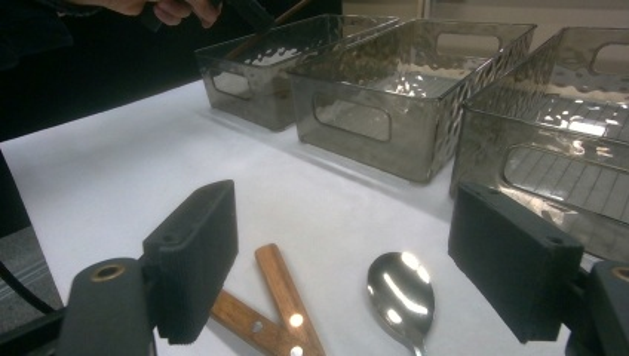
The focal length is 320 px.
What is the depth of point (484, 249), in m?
0.086
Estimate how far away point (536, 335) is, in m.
0.071
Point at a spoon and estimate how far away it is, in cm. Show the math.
Location: (398, 278)
Opposite edges: (373, 304), (433, 304)
Span in pixels = 433 − 373 = 60 px
Actual span ≈ 3.3 cm
Distance = focal length × actual span / span in pixels = 320 × 3.3 / 60 = 17.6 cm
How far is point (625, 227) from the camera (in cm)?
17.6
